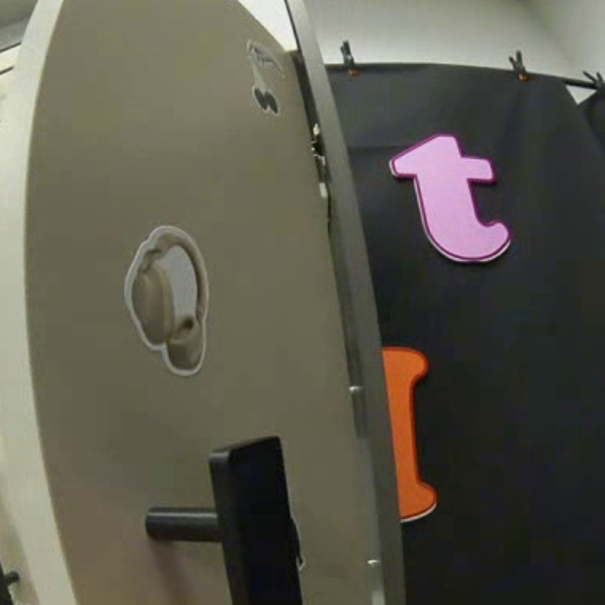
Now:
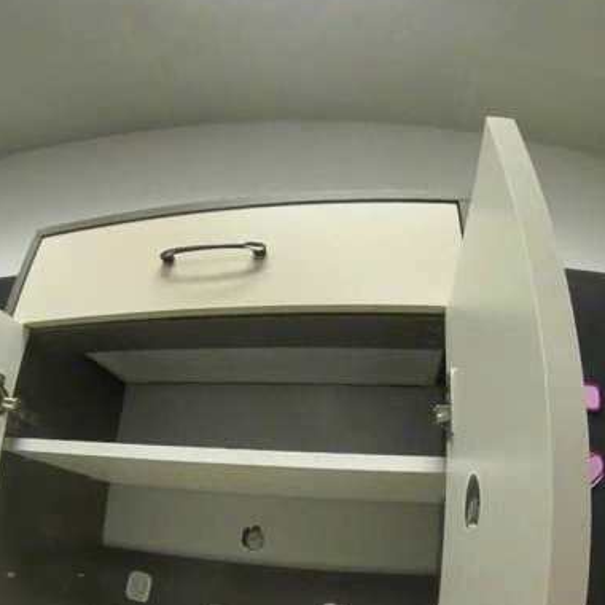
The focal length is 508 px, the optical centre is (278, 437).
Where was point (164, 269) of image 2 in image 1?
out of view
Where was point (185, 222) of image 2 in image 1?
[3, 47]
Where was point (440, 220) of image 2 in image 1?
out of view
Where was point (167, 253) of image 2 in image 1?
out of view
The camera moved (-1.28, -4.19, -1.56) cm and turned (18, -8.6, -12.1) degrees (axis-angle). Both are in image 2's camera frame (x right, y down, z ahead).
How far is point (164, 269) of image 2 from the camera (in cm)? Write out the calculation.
Match in image 1: out of view, so can't triangulate
Depth ~ 19.4 cm
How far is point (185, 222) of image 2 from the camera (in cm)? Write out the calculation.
Match in image 1: (3, 47)
Lens distortion: too large to triangulate
Depth ~ 20.9 cm
